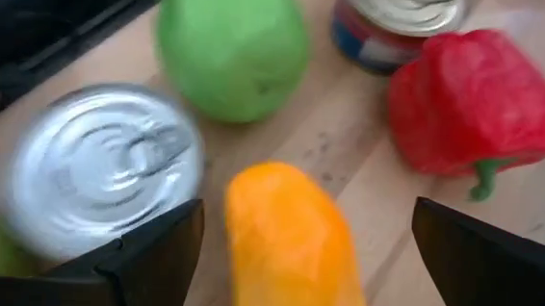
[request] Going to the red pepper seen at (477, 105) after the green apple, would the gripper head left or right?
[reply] Right
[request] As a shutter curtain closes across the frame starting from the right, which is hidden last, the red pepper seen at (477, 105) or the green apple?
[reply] The green apple
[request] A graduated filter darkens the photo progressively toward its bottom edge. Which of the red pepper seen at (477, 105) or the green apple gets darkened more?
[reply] The red pepper
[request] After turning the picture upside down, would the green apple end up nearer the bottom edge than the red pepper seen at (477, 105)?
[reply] Yes
